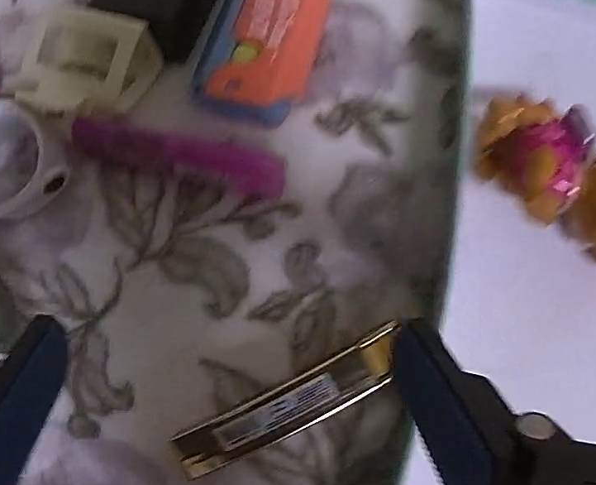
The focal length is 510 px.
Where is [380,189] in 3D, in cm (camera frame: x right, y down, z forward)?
(3.0, -1.9, 18.3)

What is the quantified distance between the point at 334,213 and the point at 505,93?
0.086 m

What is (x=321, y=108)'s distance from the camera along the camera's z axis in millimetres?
192

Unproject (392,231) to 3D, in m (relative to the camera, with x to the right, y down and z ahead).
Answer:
(0.034, -0.004, 0.180)

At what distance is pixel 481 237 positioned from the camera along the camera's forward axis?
6.89 inches

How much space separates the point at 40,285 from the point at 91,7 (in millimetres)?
113

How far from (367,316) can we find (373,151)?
61 millimetres

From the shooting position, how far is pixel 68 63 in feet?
0.579

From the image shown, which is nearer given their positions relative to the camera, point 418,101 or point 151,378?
point 151,378

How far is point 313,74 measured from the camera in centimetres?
19.5

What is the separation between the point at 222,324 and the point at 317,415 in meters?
0.047

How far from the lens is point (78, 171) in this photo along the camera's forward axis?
0.189 m

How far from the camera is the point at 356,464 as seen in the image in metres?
0.161

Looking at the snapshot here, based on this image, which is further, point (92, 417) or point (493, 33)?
point (493, 33)

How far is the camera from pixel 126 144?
6.85 inches

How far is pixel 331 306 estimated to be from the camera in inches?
6.86

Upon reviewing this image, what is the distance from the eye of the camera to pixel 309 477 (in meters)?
0.161

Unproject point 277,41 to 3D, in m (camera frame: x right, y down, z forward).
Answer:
(-0.006, -0.073, 0.176)

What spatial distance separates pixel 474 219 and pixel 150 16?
5.55 inches

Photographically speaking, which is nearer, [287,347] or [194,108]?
[287,347]

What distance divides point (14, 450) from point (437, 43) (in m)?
0.202
